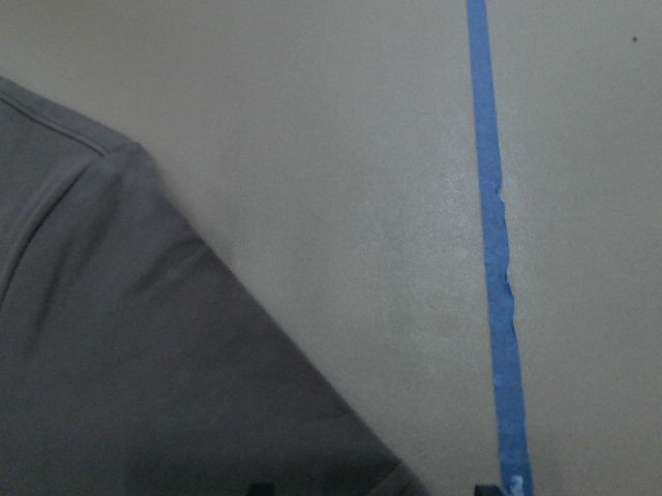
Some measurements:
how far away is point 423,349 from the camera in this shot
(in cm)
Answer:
Approximately 18 centimetres.
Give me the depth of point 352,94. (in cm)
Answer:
It's 24 centimetres away.
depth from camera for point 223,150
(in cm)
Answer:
24 centimetres.
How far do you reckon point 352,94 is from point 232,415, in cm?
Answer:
My estimate is 16 centimetres.
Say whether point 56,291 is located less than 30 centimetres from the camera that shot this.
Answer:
Yes
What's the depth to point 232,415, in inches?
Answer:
That's 7 inches.
